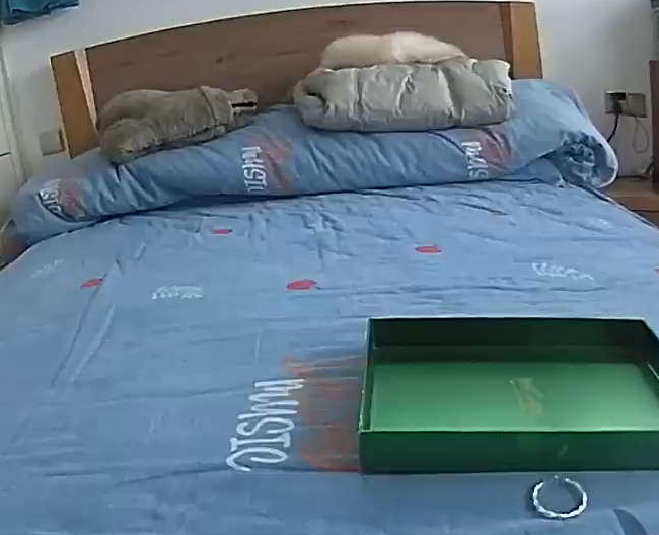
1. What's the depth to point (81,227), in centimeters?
The depth is 150.0 cm.
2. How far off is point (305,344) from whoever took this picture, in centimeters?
Estimated at 66.9 cm.
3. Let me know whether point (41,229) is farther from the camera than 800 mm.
Yes
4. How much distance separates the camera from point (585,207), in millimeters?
The camera is 1331 mm from point (585,207).
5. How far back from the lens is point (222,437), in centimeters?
I'd say 49.6 cm.
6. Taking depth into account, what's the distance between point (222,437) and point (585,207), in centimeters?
111.0 cm
